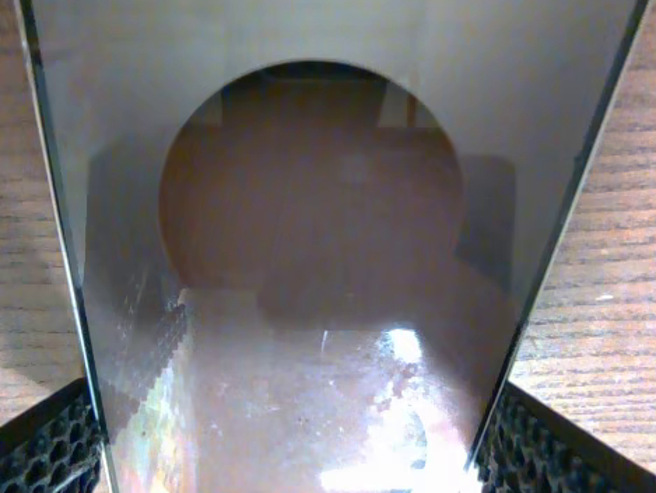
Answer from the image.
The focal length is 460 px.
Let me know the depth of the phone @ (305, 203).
7.8 cm
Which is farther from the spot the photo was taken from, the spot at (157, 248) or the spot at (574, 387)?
The spot at (574, 387)
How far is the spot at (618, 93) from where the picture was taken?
7.5 cm
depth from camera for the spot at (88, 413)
8.9 cm
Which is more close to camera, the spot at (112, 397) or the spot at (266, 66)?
The spot at (266, 66)
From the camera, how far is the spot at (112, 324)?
8.5 cm
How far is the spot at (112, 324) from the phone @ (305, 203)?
4.4 cm
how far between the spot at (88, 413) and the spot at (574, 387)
10.5 cm
